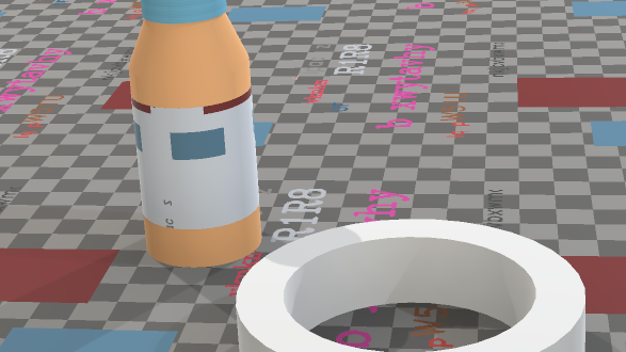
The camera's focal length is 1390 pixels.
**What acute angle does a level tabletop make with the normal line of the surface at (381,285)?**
0 degrees

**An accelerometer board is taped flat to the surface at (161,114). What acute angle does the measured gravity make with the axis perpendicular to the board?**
90 degrees

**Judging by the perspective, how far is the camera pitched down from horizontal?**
22 degrees

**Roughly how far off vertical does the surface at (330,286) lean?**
0 degrees

